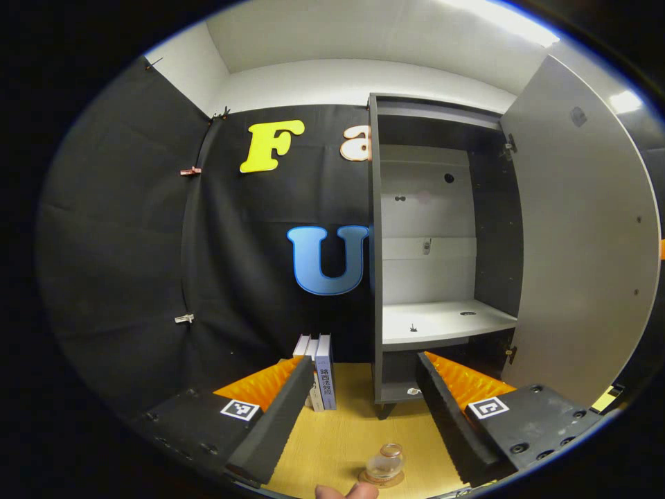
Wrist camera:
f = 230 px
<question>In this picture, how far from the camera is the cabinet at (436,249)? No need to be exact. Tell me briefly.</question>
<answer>Around 664mm.</answer>
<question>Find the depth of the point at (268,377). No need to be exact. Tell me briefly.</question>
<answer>Around 111mm.</answer>
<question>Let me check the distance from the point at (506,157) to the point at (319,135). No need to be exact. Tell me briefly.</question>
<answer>Around 755mm.</answer>
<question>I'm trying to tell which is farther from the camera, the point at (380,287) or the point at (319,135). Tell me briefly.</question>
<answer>The point at (319,135), I'd say.</answer>
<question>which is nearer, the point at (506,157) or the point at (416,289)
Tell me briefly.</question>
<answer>The point at (506,157), by the look of it.</answer>
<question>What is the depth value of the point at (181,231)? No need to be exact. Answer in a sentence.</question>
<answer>The point at (181,231) sits about 771mm away.</answer>
